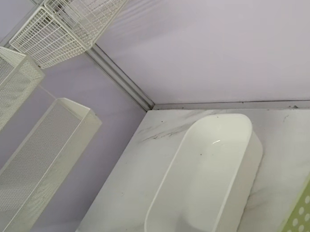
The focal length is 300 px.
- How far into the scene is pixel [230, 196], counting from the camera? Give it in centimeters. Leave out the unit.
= 44.8
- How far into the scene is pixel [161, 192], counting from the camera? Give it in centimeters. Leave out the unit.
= 56.4
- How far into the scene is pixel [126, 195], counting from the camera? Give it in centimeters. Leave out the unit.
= 75.2
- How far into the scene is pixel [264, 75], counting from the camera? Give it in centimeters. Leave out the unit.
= 56.5
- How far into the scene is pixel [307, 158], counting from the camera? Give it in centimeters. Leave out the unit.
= 45.4
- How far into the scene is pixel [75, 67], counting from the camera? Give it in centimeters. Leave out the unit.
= 86.6
